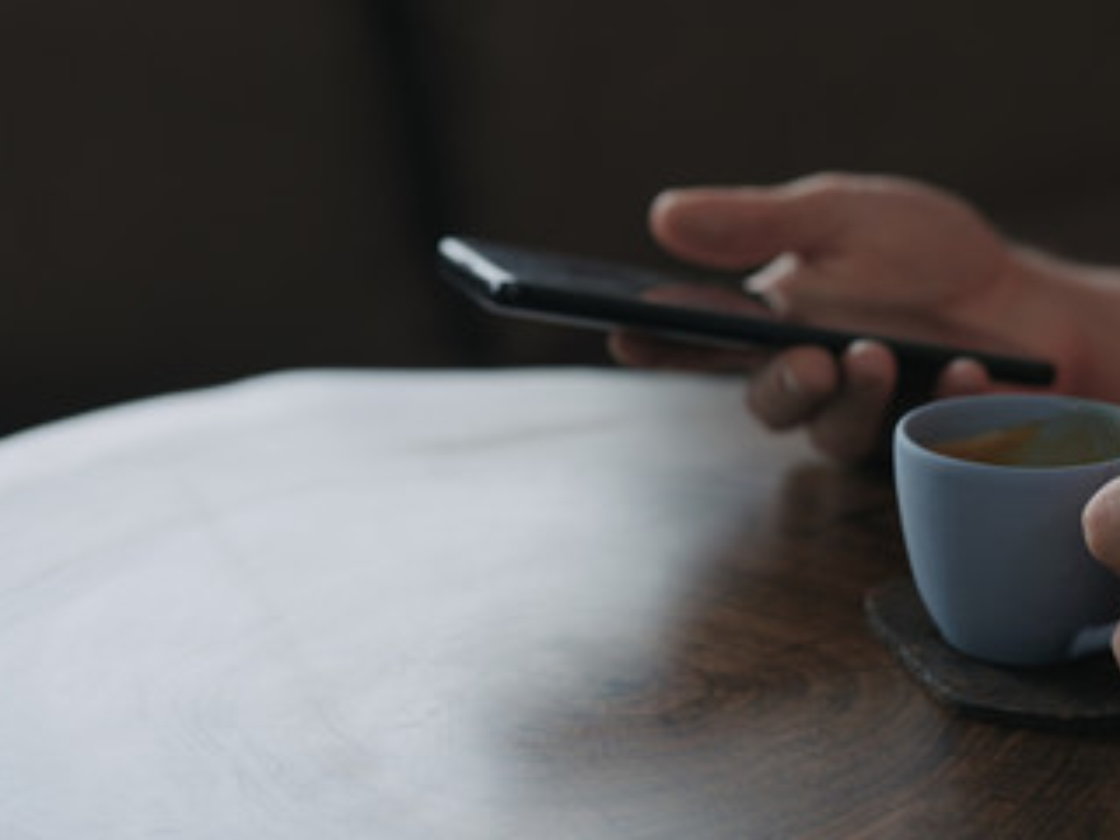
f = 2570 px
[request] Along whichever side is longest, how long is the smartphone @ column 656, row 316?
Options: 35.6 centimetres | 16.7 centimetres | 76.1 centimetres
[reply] 16.7 centimetres
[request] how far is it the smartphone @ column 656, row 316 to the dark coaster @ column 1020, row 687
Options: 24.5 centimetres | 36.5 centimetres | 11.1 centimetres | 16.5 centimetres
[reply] 16.5 centimetres
